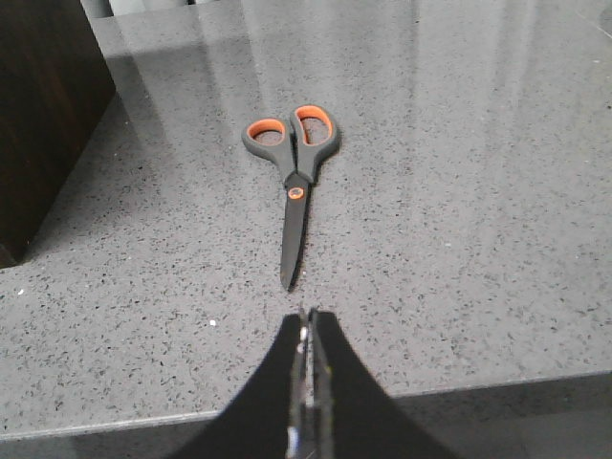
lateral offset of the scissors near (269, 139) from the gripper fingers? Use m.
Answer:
0.031 metres to the left
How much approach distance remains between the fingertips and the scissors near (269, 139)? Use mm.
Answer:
297 millimetres
